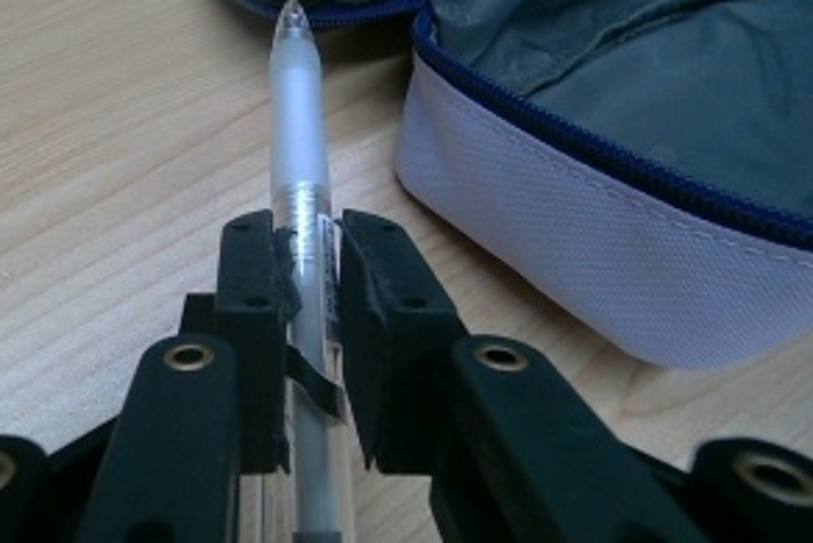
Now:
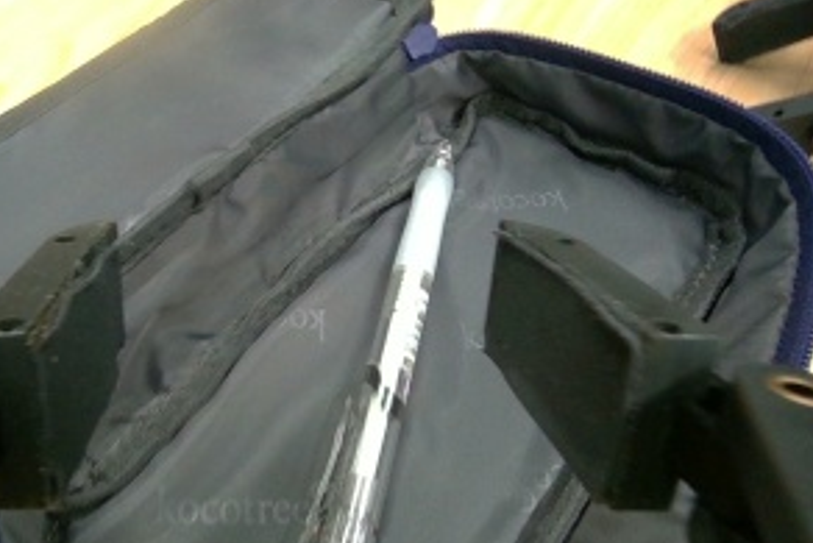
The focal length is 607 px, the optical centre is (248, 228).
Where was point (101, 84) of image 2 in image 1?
out of view
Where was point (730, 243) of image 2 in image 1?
out of view
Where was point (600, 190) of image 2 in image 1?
out of view
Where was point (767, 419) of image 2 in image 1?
on the gripper
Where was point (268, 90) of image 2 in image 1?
out of view
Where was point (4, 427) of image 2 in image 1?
on the gripper
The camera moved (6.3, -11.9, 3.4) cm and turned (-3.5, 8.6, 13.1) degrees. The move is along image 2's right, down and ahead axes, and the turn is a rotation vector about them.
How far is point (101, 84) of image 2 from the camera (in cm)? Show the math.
Same point in image 1: out of view, so can't triangulate
Estimated depth ~ 20.9 cm
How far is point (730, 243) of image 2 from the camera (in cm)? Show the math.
Same point in image 1: out of view, so can't triangulate
Estimated depth ~ 17.5 cm
